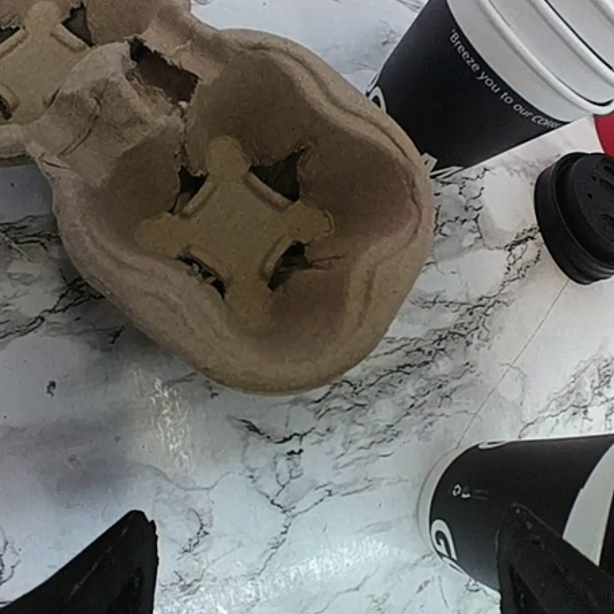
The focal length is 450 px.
[request] How should I move — left/right, up/down — so the gripper aims at the brown two-cup pulp carrier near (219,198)? A rough figure will do. Use a full sentence.
[reply] The in-plane displacement between the gripper axis and the brown two-cup pulp carrier amounts to 0.04 m left and 0.05 m up.
